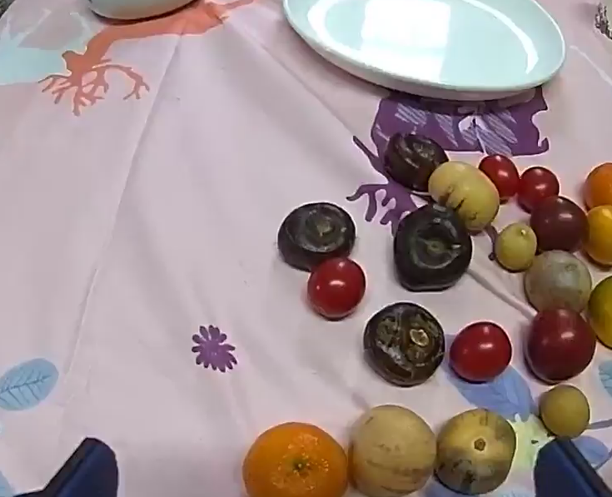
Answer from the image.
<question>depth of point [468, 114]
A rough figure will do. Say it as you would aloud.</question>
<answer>thirty-eight centimetres</answer>
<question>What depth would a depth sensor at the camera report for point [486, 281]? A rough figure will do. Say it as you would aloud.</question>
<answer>twenty-nine centimetres</answer>
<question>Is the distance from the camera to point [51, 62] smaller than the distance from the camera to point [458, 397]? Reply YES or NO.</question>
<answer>NO</answer>
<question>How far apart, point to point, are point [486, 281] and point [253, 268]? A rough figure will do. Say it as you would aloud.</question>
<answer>fourteen centimetres</answer>
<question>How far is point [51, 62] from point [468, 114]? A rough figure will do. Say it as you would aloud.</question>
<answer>thirty-seven centimetres</answer>
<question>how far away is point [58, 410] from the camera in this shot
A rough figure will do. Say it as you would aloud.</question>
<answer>twenty-four centimetres</answer>
